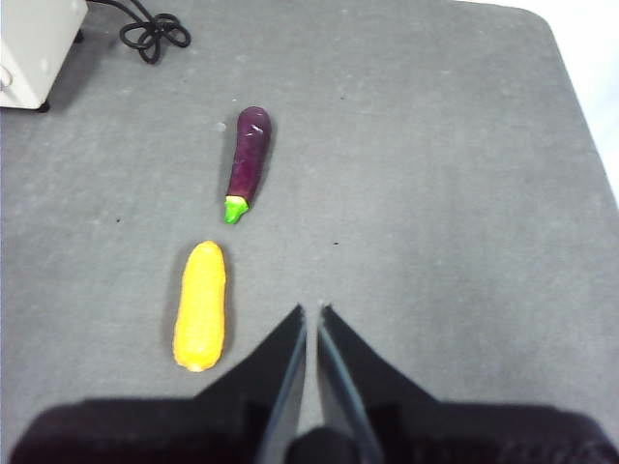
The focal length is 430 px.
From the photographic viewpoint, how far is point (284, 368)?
3.51 inches

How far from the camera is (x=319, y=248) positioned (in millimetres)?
502

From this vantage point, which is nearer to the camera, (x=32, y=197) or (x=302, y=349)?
(x=302, y=349)

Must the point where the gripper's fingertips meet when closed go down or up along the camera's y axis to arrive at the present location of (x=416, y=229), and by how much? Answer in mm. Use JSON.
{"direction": "up", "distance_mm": 27}

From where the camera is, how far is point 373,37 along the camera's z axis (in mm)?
713

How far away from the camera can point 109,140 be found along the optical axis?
541mm

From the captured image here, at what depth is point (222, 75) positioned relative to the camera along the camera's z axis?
2.051ft

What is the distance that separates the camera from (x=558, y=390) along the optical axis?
17.70 inches

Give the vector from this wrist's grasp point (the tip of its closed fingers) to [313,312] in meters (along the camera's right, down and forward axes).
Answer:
(-0.003, 0.061, 0.327)

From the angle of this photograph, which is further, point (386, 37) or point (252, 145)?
point (386, 37)

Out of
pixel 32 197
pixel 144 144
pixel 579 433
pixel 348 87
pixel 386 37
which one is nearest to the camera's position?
pixel 579 433

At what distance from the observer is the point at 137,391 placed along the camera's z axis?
0.400 metres

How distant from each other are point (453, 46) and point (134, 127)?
517 mm

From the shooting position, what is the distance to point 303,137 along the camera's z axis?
58.6 cm

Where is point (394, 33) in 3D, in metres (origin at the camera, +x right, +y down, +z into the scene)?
(0.127, -0.327, 0.726)

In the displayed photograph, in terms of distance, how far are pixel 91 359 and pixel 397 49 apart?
609 millimetres

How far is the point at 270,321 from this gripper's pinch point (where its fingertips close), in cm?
32.7

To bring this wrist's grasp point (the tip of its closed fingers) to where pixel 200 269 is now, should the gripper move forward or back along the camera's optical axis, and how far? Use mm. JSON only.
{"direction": "forward", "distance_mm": 295}

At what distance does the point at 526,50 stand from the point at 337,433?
819mm

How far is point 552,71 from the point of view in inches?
28.46

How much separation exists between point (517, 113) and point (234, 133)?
42.2cm

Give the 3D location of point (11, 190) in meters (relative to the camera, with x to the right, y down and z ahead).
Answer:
(-0.341, -0.044, 0.487)

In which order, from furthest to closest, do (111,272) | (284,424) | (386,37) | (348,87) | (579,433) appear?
1. (386,37)
2. (348,87)
3. (111,272)
4. (284,424)
5. (579,433)

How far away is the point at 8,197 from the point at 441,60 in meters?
0.630

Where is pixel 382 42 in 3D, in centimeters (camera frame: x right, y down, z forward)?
(10.6, -30.6, 71.0)

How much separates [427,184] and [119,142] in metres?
0.392

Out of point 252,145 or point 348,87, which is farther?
point 348,87
